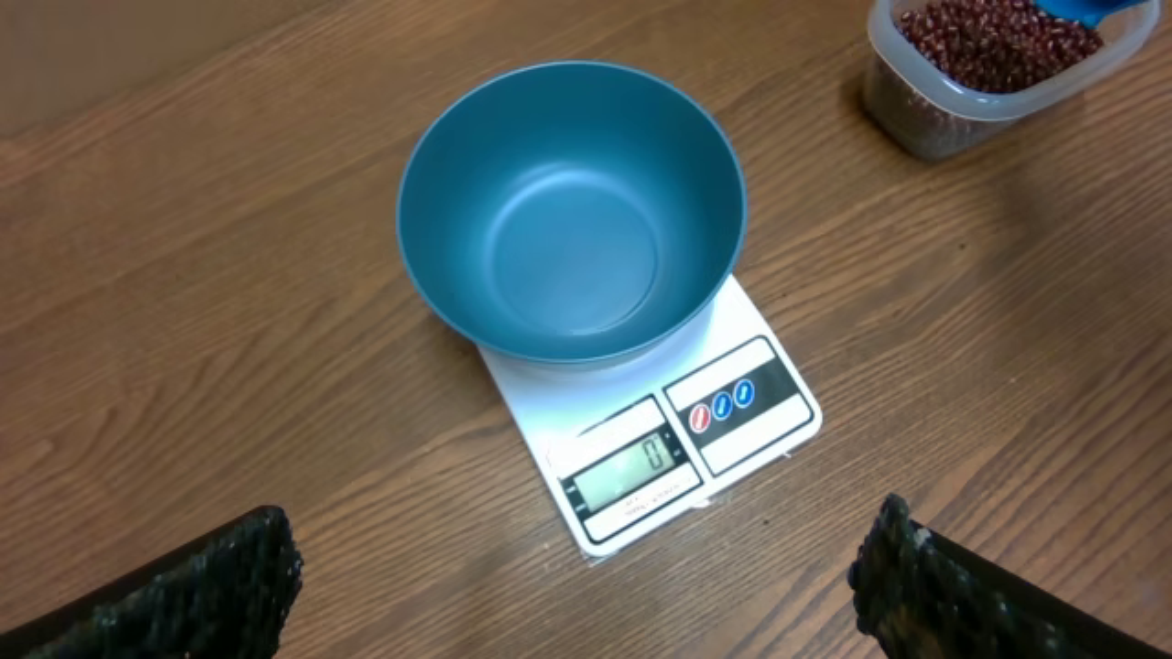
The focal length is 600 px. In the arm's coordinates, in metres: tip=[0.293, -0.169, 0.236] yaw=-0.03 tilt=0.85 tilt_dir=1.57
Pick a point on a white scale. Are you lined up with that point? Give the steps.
White scale: at (649, 429)
Spot straight below the gripper: (598, 568)
Offset right in the image ≈ 0.027 m
Offset up in the image ≈ 0.071 m
Image right, in the arm's axes = (cos(yaw), sin(yaw)) = (cos(-0.03), sin(-0.03)) = (1.000, -0.030)
Image up, in the arm's axes = (-sin(yaw), cos(yaw)) = (0.030, 1.000)
Move = offset right × image right + offset up × image up = 0.027 × (1.000, -0.030) + 0.071 × (0.030, 1.000) = (0.029, 0.070) m
New position = tip + move = (0.293, -0.169) + (0.029, 0.070) = (0.322, -0.099) m
Length of the move = √(0.029² + 0.070²) = 0.076 m
Lined up (within 0.02 m)? 0.076 ≥ 0.02, so no
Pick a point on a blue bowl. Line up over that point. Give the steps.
Blue bowl: at (575, 200)
Spot straight below the gripper: (598, 568)
Offset right in the image ≈ -0.013 m
Offset up in the image ≈ 0.203 m
Image right, in the arm's axes = (cos(yaw), sin(yaw)) = (cos(-0.03), sin(-0.03)) = (1.000, -0.030)
Image up, in the arm's axes = (-sin(yaw), cos(yaw)) = (0.030, 1.000)
Move = offset right × image right + offset up × image up = -0.013 × (1.000, -0.030) + 0.203 × (0.030, 1.000) = (-0.007, 0.203) m
New position = tip + move = (0.293, -0.169) + (-0.007, 0.203) = (0.286, 0.034) m
Length of the move = √((-0.007)² + 0.203²) = 0.203 m
Lined up to begin with (within 0.02 m)? 0.203 ≥ 0.02, so no
